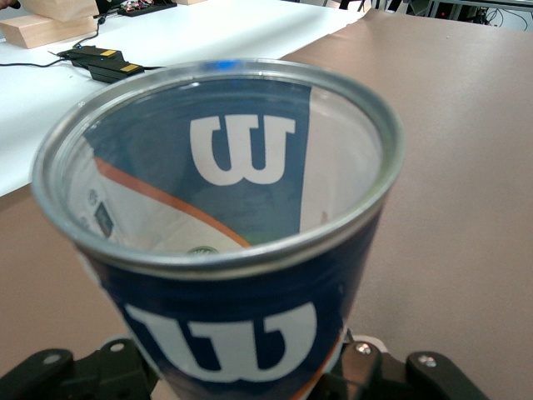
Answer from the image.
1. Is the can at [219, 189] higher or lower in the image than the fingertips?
The can at [219, 189] is higher in the image.
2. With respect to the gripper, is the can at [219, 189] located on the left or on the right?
Left, no doubt.
